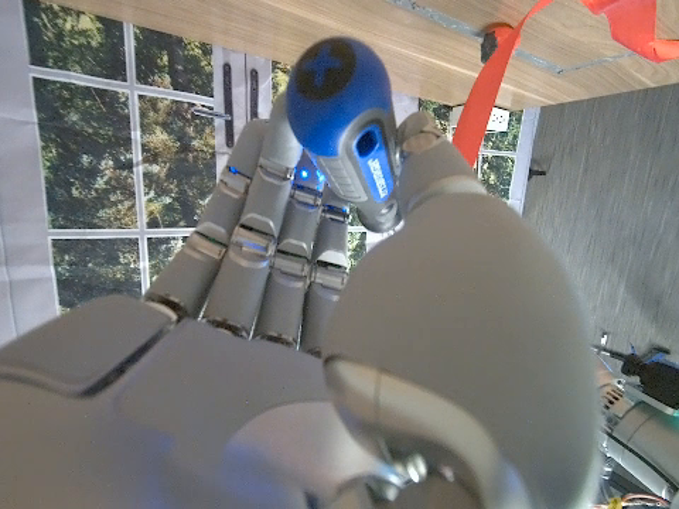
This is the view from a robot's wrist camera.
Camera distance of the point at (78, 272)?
44.8 centimeters
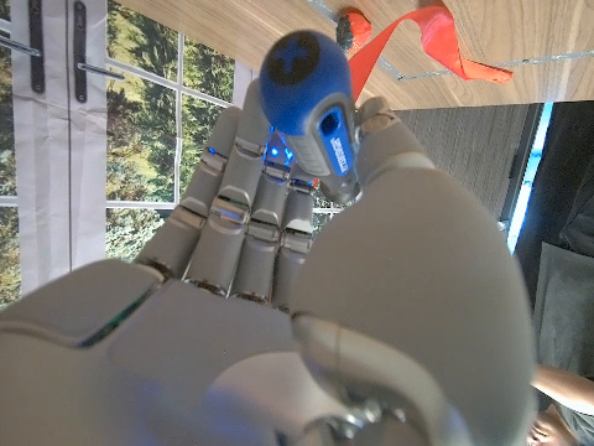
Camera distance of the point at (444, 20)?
35.4 centimeters
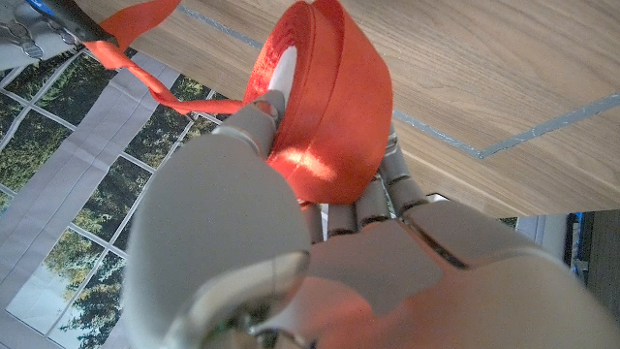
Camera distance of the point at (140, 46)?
63.5 centimeters
